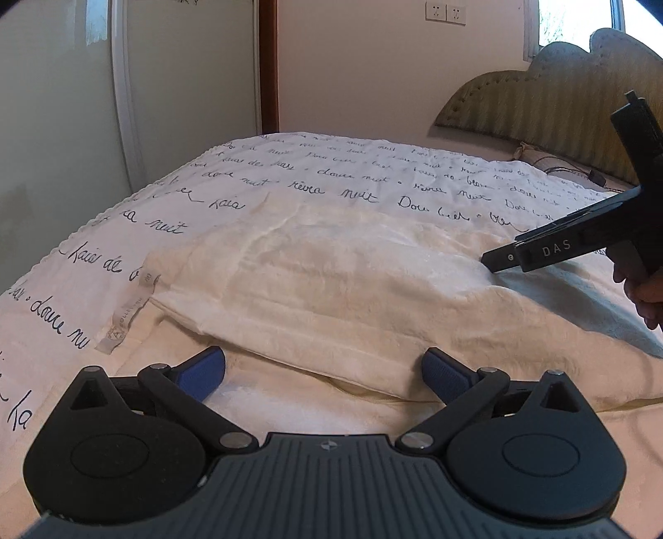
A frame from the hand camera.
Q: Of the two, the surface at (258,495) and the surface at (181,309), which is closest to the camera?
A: The surface at (258,495).
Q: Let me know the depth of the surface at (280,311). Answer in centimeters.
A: 15 cm.
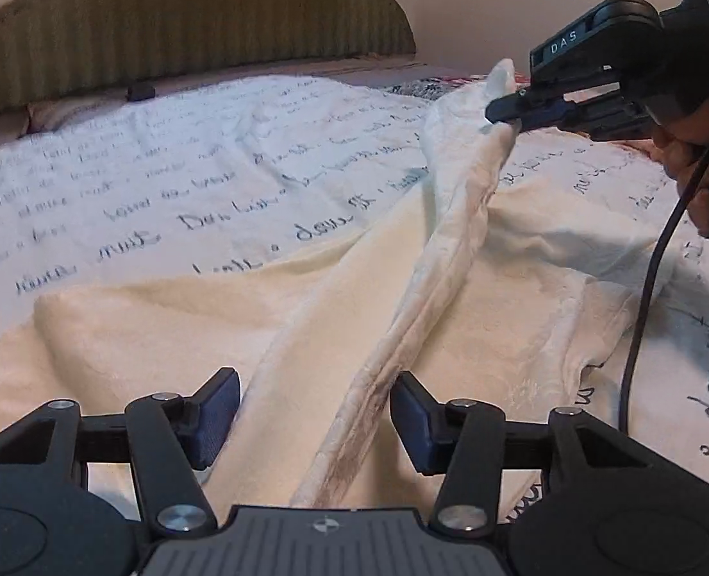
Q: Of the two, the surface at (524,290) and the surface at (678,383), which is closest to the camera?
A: The surface at (678,383).
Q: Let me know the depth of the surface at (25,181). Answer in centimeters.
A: 42 cm.
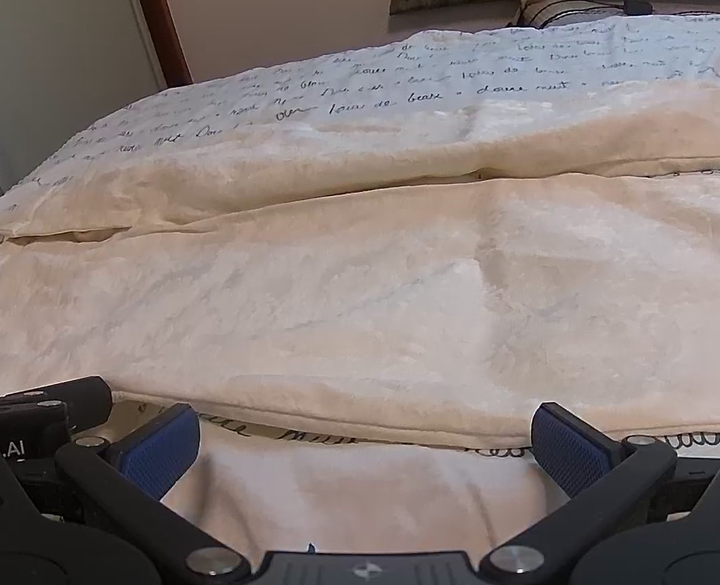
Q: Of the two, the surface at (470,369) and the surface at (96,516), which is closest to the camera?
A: The surface at (96,516).
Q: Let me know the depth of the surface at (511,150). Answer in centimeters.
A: 31 cm.
